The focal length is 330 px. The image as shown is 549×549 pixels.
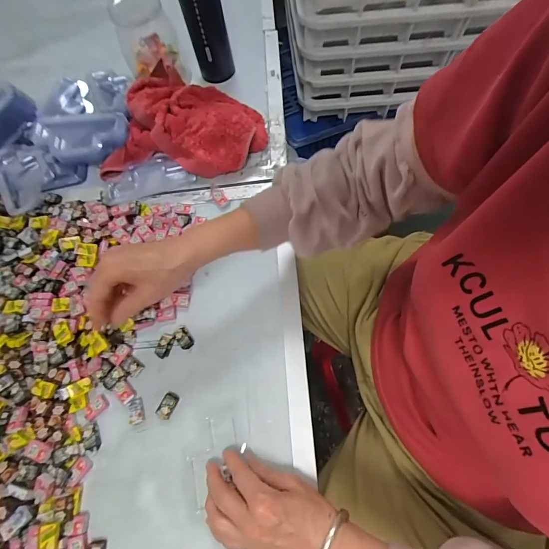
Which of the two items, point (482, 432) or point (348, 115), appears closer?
point (482, 432)

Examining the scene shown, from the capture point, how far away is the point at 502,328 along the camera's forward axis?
219 mm

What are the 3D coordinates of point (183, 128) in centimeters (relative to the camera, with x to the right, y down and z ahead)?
(-14.1, -22.7, 51.7)

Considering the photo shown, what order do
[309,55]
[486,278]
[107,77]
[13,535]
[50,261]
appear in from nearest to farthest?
[486,278]
[13,535]
[50,261]
[107,77]
[309,55]

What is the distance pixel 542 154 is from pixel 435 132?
0.09 m

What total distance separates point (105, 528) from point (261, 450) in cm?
18.1

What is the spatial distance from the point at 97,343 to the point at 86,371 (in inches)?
1.48

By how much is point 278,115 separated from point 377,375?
431 millimetres

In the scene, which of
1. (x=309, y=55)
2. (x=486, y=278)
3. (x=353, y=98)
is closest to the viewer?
(x=486, y=278)

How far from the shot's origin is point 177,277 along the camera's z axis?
331mm

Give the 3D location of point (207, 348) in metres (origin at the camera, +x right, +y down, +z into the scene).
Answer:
(-0.083, 0.093, 0.417)

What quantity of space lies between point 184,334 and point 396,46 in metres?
0.69

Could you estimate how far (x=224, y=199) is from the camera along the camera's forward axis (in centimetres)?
49.7

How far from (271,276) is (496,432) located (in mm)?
280

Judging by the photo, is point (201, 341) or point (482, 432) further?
point (201, 341)

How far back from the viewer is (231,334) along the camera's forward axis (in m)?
0.42

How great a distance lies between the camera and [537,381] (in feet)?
0.66

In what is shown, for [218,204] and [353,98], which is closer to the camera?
[218,204]

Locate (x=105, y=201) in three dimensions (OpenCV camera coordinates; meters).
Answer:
(-0.259, -0.112, 0.510)

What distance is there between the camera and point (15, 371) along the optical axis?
39.8 cm

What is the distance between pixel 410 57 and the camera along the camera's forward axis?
69.6 centimetres

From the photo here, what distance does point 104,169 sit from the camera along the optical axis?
52.5 centimetres

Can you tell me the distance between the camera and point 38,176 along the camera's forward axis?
1.727ft
